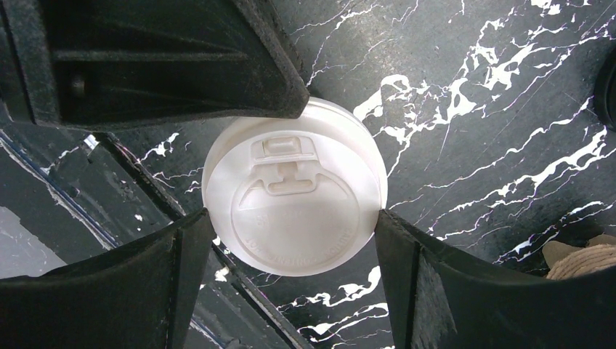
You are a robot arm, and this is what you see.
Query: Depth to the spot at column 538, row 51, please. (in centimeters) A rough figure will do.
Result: around 22 centimeters
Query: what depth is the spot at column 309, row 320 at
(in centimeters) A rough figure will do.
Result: around 33 centimeters
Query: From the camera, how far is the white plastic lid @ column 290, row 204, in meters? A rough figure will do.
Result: around 0.14 meters
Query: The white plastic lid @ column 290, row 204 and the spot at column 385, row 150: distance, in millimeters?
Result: around 139 millimeters
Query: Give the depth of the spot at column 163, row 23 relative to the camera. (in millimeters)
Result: around 82 millimeters
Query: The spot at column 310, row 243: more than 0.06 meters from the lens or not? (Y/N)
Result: Y
